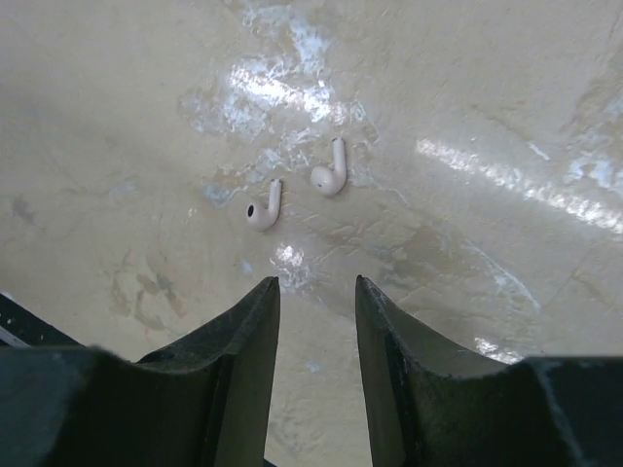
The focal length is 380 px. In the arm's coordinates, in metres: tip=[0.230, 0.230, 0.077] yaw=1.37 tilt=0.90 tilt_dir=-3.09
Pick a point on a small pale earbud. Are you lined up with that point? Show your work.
Small pale earbud: at (327, 180)
Spot straight below the gripper: (352, 269)
Error right in the picture: about -0.010 m
Error up in the picture: about 0.047 m
Picture right, in the arm's axes = (cos(yaw), sin(yaw)) = (cos(1.37), sin(1.37)) = (0.199, 0.980)
Picture up, in the arm's axes = (-sin(yaw), cos(yaw)) = (-0.980, 0.199)
Move = error right * picture right + error up * picture up = -0.010 * (0.199, 0.980) + 0.047 * (-0.980, 0.199) = (-0.048, 0.000) m
New position = tip + move = (0.230, 0.230) + (-0.048, 0.000) = (0.182, 0.230) m
Length of the move = sqrt((-0.048)^2 + 0.000^2) = 0.048 m
Lined up (within 0.02 m)? 0.048 >= 0.02, so no
